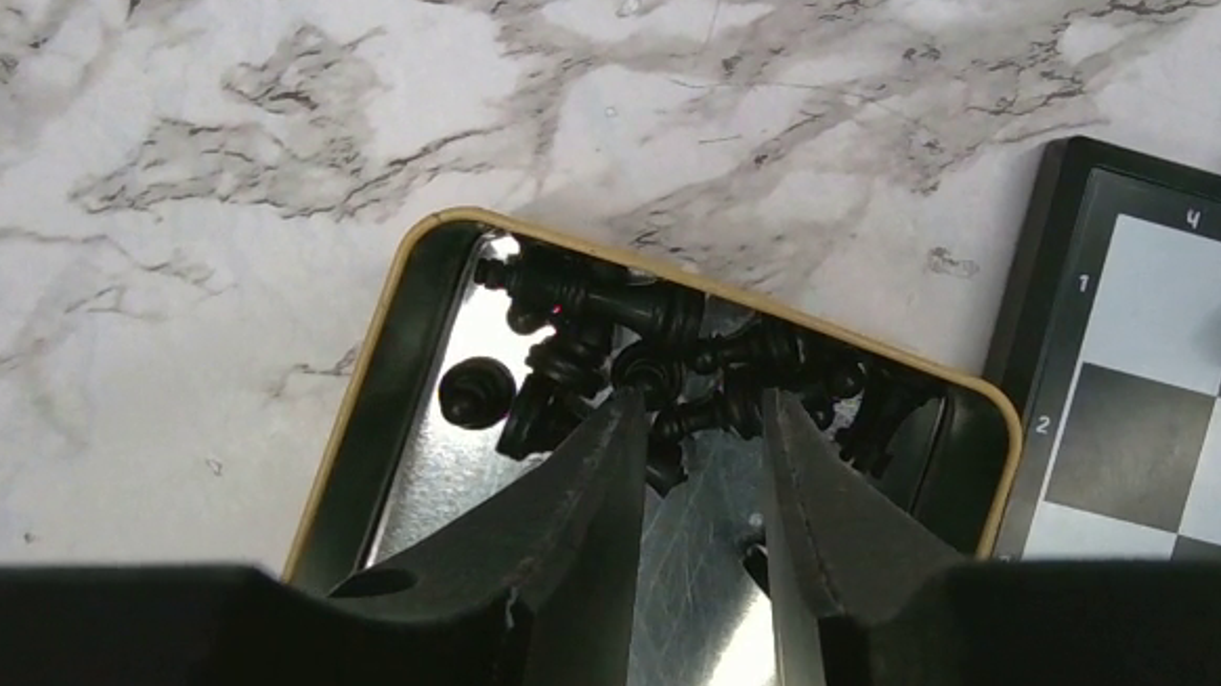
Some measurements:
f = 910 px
The span of the pawn located at (475, 393) from edge to edge is 16mm.
The camera sees the pawn located at (475, 393) at a depth of 194mm.
The z-distance from the camera to the board located at (1192, 462) is 199mm.
